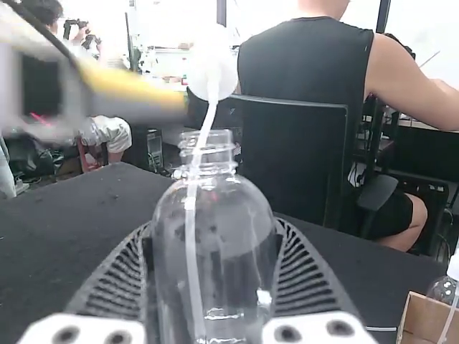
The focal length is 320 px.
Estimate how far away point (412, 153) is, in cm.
160.1
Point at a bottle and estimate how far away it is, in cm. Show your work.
Location: (232, 252)
Endpoints: (153, 242), (274, 234)
Size in the image = √((274 - 153)² + (242 - 234)²) = 121 px
Physical size ≈ 4.9 cm
Distance from the camera = focal length × physical size / size in the image = 320 × 4.9 / 121 = 13.0 cm
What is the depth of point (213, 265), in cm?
12.4
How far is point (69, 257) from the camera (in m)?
0.499
